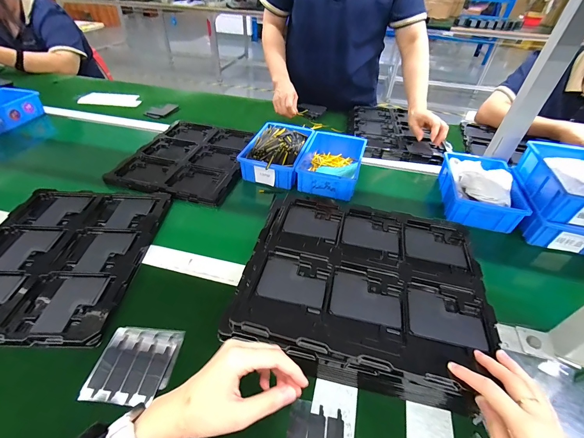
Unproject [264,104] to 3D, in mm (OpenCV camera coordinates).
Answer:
(-97, -401, 1005)

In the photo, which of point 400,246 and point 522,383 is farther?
point 400,246

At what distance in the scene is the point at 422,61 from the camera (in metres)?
0.86

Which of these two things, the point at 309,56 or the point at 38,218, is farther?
the point at 309,56

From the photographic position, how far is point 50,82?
1066 mm

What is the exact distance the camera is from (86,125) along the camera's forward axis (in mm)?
1363

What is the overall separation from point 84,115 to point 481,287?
1183 mm

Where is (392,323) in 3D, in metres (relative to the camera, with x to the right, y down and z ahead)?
(0.126, 0.132, 0.359)

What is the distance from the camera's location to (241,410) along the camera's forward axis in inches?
9.93

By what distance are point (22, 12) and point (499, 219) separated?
6.301ft

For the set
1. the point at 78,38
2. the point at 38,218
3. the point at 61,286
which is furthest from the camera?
the point at 78,38

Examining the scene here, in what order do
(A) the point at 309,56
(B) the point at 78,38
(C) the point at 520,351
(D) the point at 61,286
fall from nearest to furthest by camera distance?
(C) the point at 520,351
(D) the point at 61,286
(A) the point at 309,56
(B) the point at 78,38

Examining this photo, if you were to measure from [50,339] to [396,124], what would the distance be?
962 millimetres

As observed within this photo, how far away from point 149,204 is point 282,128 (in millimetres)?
380

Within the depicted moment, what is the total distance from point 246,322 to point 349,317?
0.13 m

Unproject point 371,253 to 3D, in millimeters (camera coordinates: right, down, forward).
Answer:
(124, 54, 446)

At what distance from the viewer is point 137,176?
2.279 ft

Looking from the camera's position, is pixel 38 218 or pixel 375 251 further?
pixel 38 218

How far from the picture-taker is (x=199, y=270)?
48.1 cm

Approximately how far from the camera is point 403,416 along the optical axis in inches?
13.27

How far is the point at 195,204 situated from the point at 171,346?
323 millimetres

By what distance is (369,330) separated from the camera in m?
0.35

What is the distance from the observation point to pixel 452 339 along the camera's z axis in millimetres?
349
